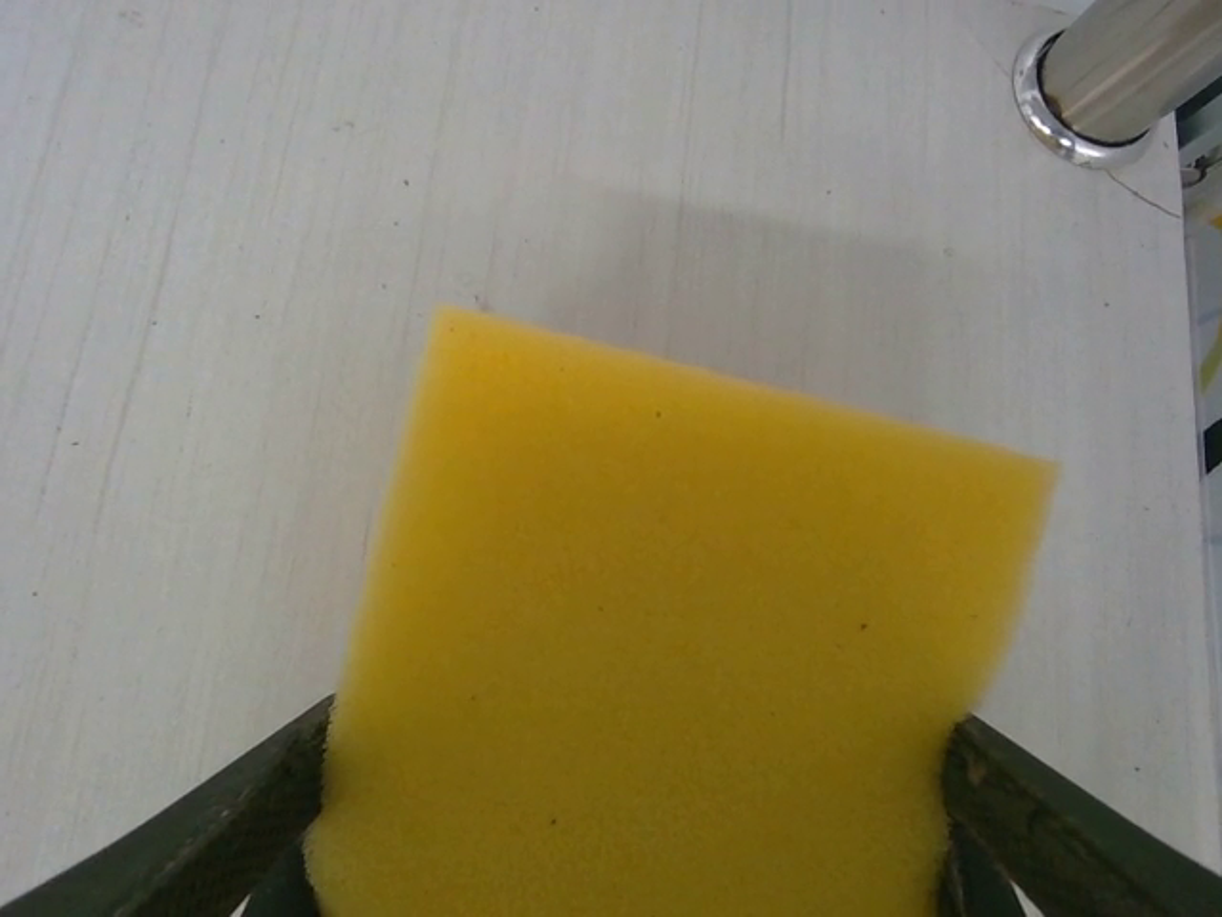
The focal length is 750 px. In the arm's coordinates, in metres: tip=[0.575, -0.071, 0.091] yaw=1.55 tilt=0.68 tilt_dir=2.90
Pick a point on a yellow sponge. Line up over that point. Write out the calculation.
Yellow sponge: at (671, 631)
Going straight down, the gripper lands at: (634, 732)
Error right in the image: about 0.001 m
Error up in the image: about 0.013 m
Image right, in the arm's axes = (cos(yaw), sin(yaw)) = (cos(1.55), sin(1.55)) = (0.021, 1.000)
Image up, in the arm's axes = (-sin(yaw), cos(yaw)) = (-1.000, 0.021)
Move = error right * image right + error up * image up = 0.001 * (0.021, 1.000) + 0.013 * (-1.000, 0.021) = (-0.013, 0.001) m
Goal = tip + move = (0.575, -0.071) + (-0.013, 0.001) = (0.562, -0.070) m
Length of the move = sqrt((-0.013)^2 + 0.001^2) = 0.013 m
Lined up to begin with (within 0.02 m)? 0.013 < 0.02, so yes
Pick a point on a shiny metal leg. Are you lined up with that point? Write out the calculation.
Shiny metal leg: at (1119, 65)
Going straight down, the gripper lands at: (634, 732)
Error right in the image: about 0.091 m
Error up in the image: about 0.111 m
Image right, in the arm's axes = (cos(yaw), sin(yaw)) = (cos(1.55), sin(1.55)) = (0.021, 1.000)
Image up, in the arm's axes = (-sin(yaw), cos(yaw)) = (-1.000, 0.021)
Move = error right * image right + error up * image up = 0.091 * (0.021, 1.000) + 0.111 * (-1.000, 0.021) = (-0.109, 0.093) m
Goal = tip + move = (0.575, -0.071) + (-0.109, 0.093) = (0.466, 0.022) m
Length of the move = sqrt((-0.109)^2 + 0.093^2) = 0.143 m
Lined up (within 0.02 m)? 0.143 >= 0.02, so no
